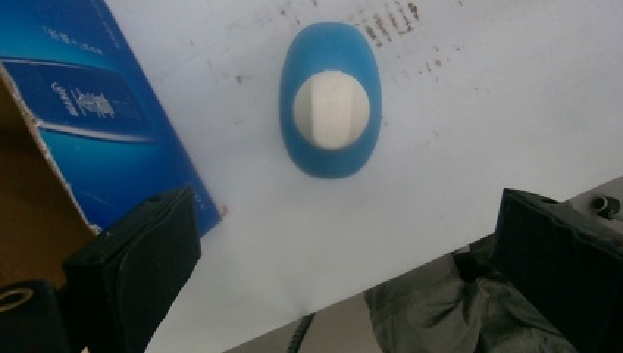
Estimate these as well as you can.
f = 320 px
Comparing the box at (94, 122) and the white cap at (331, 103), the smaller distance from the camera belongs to the white cap.
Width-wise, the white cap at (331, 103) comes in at 3.1 centimeters.
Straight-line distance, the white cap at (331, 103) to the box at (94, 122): 17.6 centimeters.
